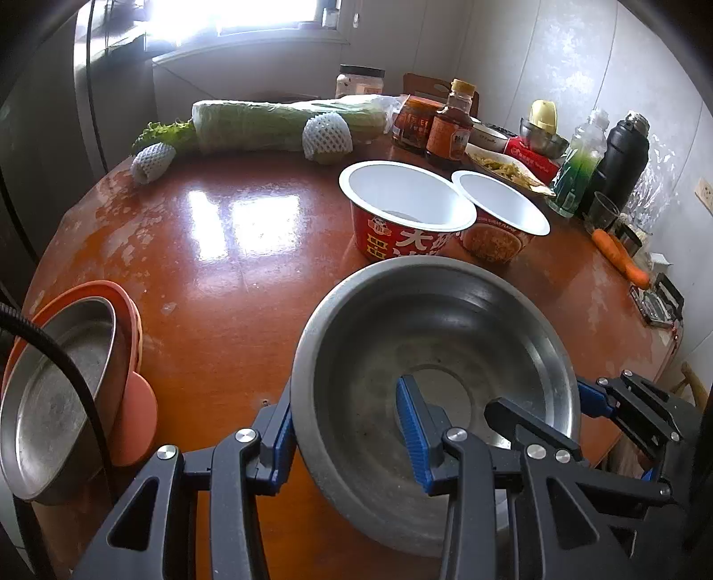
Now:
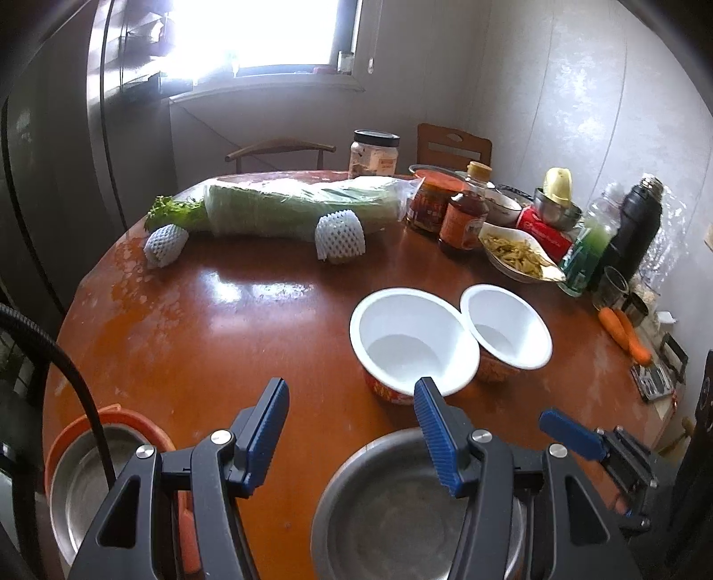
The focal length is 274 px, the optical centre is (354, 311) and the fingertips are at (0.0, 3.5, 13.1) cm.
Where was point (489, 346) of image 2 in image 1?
[486, 209]
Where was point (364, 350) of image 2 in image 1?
[356, 195]
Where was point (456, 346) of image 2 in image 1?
[451, 210]
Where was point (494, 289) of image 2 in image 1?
[485, 177]
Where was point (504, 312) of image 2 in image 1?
[498, 194]
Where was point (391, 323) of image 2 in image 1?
[383, 187]
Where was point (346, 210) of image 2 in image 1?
[333, 113]
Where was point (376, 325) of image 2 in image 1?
[367, 183]
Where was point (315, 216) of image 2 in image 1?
[303, 121]
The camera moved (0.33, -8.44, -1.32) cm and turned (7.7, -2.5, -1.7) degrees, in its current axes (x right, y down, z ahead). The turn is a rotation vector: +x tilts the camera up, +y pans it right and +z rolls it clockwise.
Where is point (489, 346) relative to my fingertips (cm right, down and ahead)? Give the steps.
In image 1: (486, 209)
Lens distortion: too large to triangulate
Estimated depth ≈ 21.1 cm
Right of the camera ≈ 11.5 cm
Down from the camera ≈ 3.0 cm
Offset = (right, down, depth) - fingertips = (11.5, 3.0, 21.1) - (0.0, 3.5, 13.1) = (11.5, -0.5, 8.0) cm
Between the fingers? no
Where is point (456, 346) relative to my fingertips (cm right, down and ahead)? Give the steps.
In image 1: (451, 210)
Lens distortion: too large to triangulate
Estimated depth ≈ 23.1 cm
Right of the camera ≈ 9.1 cm
Down from the camera ≈ 3.2 cm
Offset = (right, down, depth) - fingertips = (9.1, 3.2, 23.1) - (0.0, 3.5, 13.1) = (9.1, -0.3, 10.0) cm
Between the fingers? no
